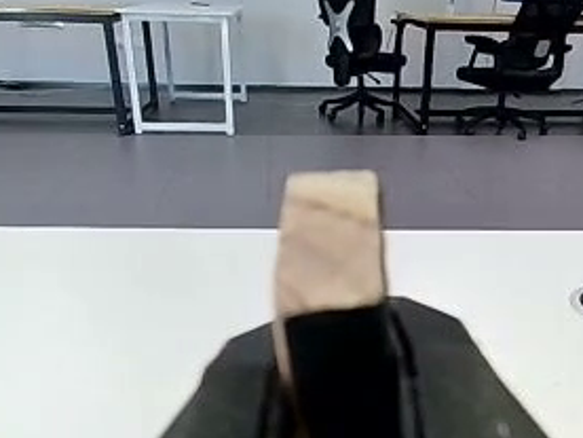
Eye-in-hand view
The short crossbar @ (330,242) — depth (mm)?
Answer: I'd estimate 78mm.
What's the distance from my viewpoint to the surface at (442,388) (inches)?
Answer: 2.7in or so.
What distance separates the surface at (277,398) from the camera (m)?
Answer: 0.072m or so.
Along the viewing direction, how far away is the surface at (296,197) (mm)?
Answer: Estimated at 87mm.
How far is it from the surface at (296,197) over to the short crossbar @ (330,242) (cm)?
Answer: About 1.1cm.
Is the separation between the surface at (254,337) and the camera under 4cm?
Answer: nope
